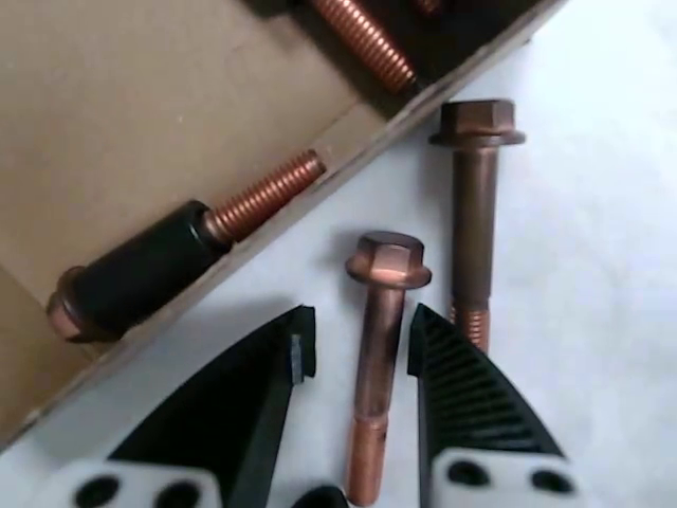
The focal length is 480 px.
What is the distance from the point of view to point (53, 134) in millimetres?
131

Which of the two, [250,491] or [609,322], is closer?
[250,491]

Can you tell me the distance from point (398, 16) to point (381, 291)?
6.6 cm

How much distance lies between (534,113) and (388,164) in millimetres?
37

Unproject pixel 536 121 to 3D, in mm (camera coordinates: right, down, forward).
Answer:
(49, -33, 118)

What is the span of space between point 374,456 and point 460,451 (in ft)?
0.17

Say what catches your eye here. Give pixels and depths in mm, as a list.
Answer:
- threaded shank [365, 43]: 110 mm
- cardboard box [128, 95]: 127 mm
- bolt [388, 259]: 111 mm

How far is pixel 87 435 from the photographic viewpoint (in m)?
0.15

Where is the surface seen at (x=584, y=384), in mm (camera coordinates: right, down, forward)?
(65, 34, 126)

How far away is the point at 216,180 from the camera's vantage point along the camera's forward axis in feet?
0.42

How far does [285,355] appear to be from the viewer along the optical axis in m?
0.11

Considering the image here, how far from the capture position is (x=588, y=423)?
0.13 m

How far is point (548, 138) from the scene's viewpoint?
11.8 cm

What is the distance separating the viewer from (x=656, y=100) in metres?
0.11

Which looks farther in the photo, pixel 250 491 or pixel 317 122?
pixel 317 122

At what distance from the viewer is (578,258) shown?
0.12 metres

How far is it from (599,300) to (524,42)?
66mm

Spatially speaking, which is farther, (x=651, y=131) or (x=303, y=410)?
(x=303, y=410)
